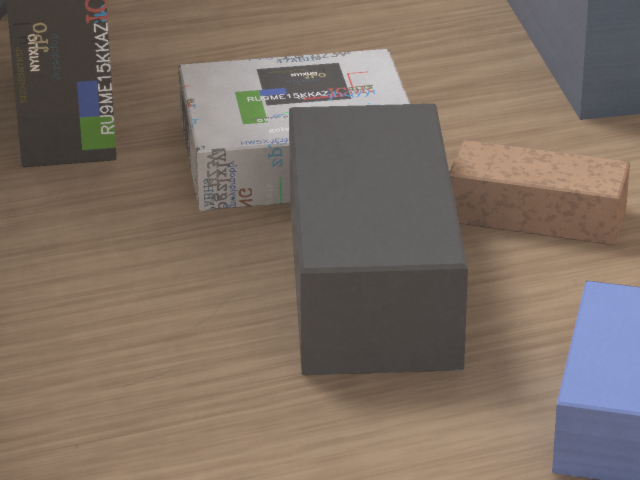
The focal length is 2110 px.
In this picture, how far from the camera is the box at x=540, y=191? Roughly is fine.

774 mm

In this picture, how far from the camera is the block at x=375, y=241? Roughly is fine.

701 mm

In this picture, how far from the camera is the spot at pixel x=573, y=89? Roughly is fine.

863 mm

In this picture, how far from the camera is the spot at pixel x=431, y=212? Roughly is fine.

716 mm

In this picture, how far from the camera is the spot at pixel x=416, y=270? Roughly is fine.

688 mm

In this picture, how far from the camera is the spot at pixel x=450, y=147? Roughly is fine.

840 mm

